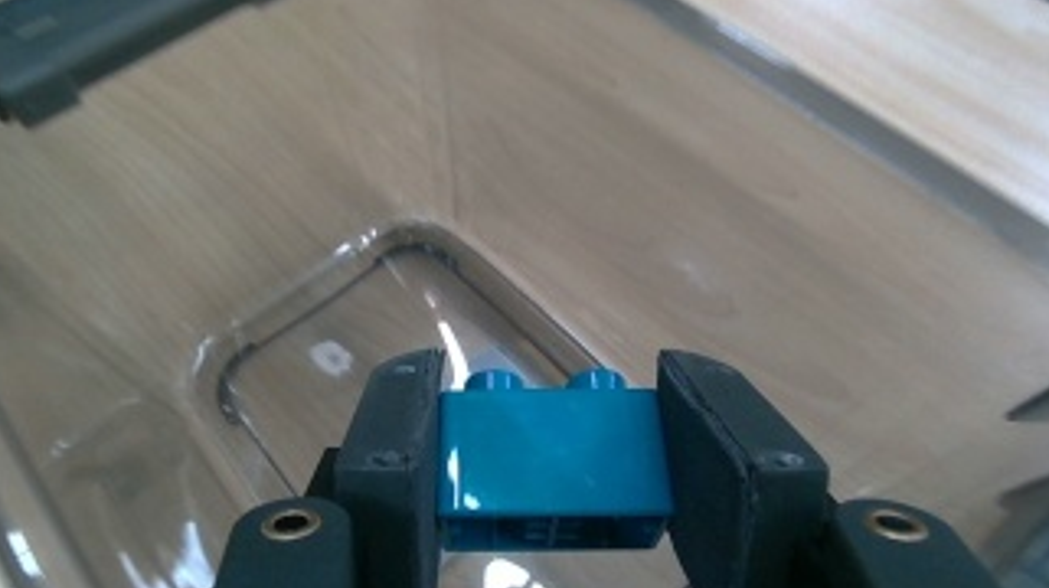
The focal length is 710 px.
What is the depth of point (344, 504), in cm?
7.5
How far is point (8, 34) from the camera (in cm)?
17.4
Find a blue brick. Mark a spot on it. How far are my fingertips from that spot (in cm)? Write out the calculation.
Where the fingertips would meet: pixel (547, 406), depth ≈ 11.2 cm
Blue brick: pixel (553, 468), depth ≈ 9.8 cm
Ahead = object depth − fingertip depth = 9.8 − 11.2 = -1.4 cm
Right of the fingertips ≈ 0.0 cm
Down from the fingertips ≈ 0.8 cm
Distance = √(ahead² + right² + down²) = √((-1.4)² + 0.0² + 0.8²) = 1.6 cm
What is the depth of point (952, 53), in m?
0.328
